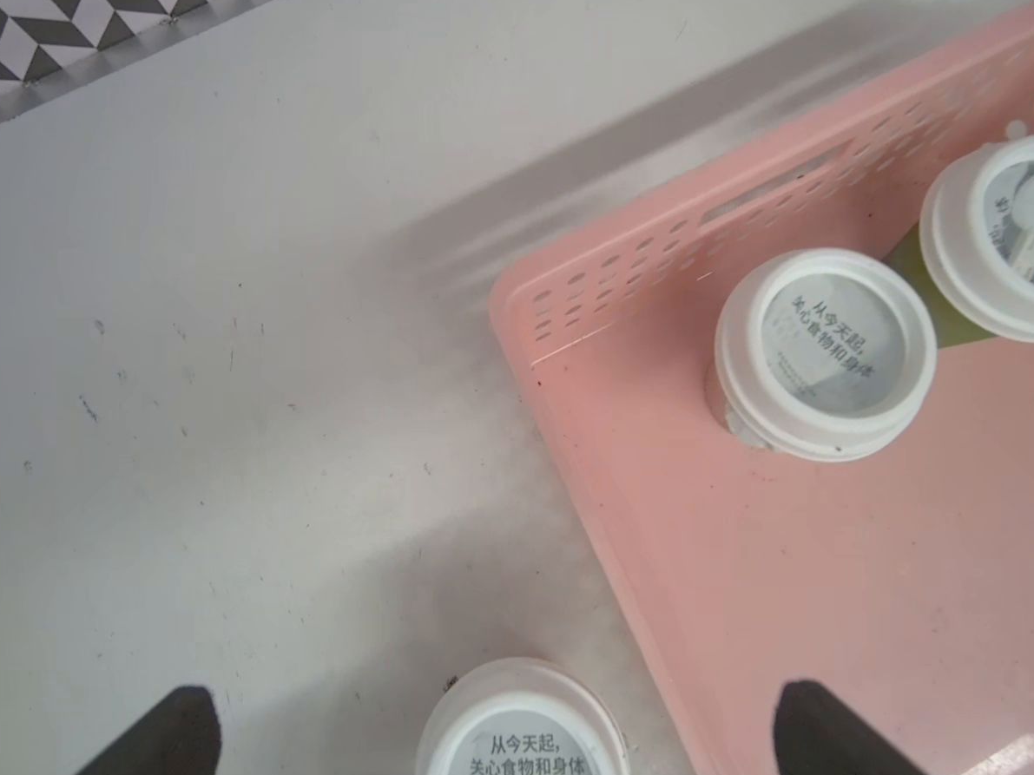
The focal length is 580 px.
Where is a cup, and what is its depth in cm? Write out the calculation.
Location: (523, 765)
Opposite edges: (417, 753), (626, 753)
Span in pixels = 626 - 417 = 209 px
Physical span ≈ 6.9 cm
Distance from the camera = focal length × physical span / span in pixels = 580 × 6.9 / 209 = 19.1 cm
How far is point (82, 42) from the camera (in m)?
0.357
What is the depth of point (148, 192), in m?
0.337
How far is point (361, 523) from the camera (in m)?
0.282
